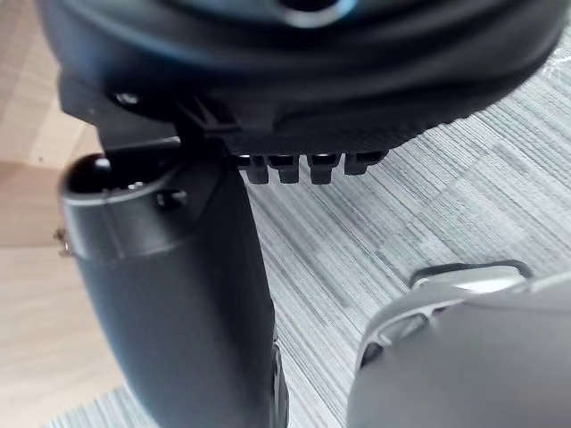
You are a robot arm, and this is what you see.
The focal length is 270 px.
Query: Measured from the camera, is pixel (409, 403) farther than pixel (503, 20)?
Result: Yes.
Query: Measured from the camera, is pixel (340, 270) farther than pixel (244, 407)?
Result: Yes.
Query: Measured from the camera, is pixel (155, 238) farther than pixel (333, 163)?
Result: No.
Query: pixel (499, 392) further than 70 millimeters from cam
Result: Yes.
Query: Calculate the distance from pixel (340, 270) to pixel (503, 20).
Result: Approx. 574 millimeters.
